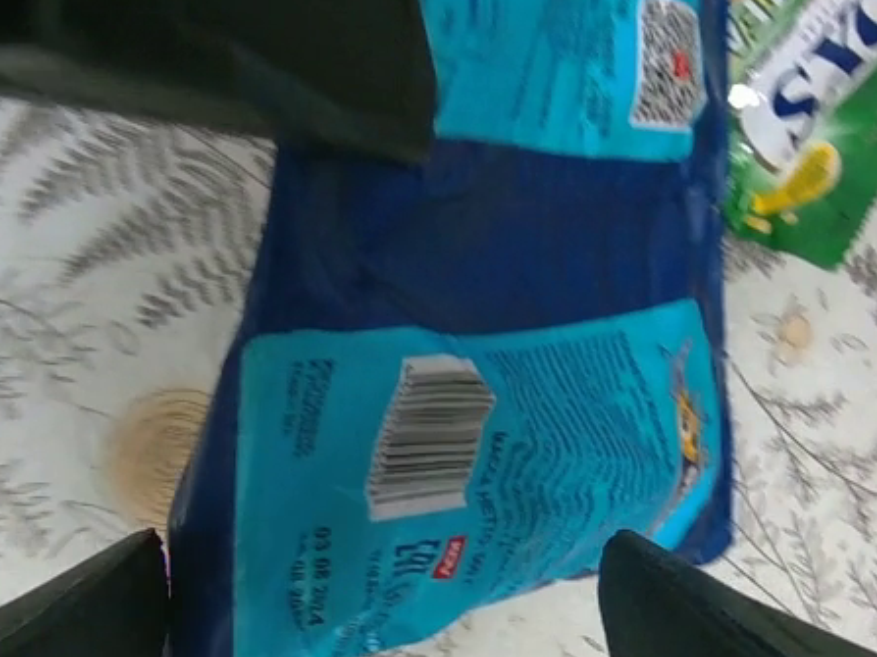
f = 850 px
Q: Does the straight-line distance between the gripper's fingertips and the green candy bag at (844,85) exceed 40 cm? (Y/N)
A: N.
Q: From the camera's view, to reach the blue candy bag at (467,418), which way must the green candy bag at (844,85) travel horizontally?
A: Left.
Q: To get the blue candy bag at (467,418) over to the green candy bag at (844,85), would it have to move closer to the camera or farther from the camera?
A: Farther.
Q: Looking at the picture, is the green candy bag at (844,85) down or up from the blue candy bag at (467,418)? Just say which.
A: Up.
